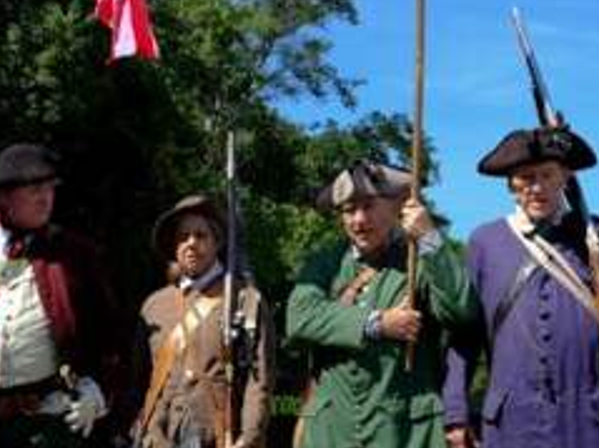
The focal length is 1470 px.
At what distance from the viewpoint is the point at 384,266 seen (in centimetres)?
614

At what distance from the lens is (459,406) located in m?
5.80

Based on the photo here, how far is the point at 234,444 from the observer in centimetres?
611

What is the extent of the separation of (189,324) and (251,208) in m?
29.0

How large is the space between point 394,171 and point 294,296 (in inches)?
26.3

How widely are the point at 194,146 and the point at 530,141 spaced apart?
24952mm

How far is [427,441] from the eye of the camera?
5781 mm

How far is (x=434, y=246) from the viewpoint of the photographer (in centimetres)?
577

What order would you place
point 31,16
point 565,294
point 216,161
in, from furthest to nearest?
point 216,161, point 31,16, point 565,294

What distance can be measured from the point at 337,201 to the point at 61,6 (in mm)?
20666

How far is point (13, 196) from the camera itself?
639cm

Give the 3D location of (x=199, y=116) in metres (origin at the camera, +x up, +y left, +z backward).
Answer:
(2.42, 2.25, -33.09)

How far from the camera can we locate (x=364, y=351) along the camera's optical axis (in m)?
5.93

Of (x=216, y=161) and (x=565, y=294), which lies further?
(x=216, y=161)

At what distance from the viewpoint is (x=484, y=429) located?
18.9 ft

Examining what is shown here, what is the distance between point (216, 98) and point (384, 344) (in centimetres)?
3158

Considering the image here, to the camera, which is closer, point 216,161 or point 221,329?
point 221,329

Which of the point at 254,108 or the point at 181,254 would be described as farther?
the point at 254,108

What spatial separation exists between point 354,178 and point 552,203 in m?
0.81

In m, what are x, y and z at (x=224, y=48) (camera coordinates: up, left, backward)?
(4.56, 1.95, -38.26)

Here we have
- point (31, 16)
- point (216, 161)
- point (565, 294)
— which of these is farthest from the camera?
point (216, 161)

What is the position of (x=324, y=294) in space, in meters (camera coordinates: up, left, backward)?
(-0.29, -0.10, -6.10)

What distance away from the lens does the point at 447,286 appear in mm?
5822
